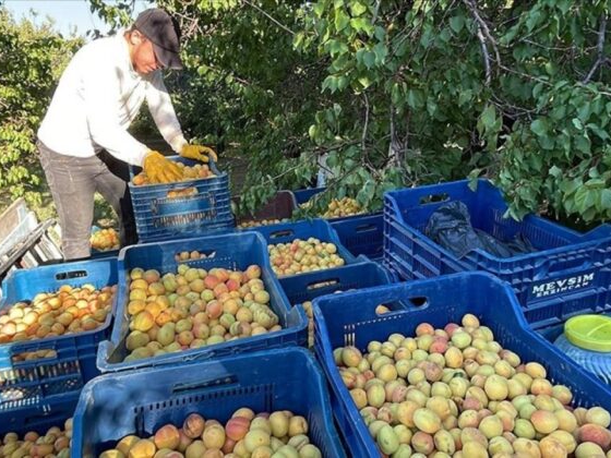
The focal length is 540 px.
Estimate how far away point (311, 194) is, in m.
4.828
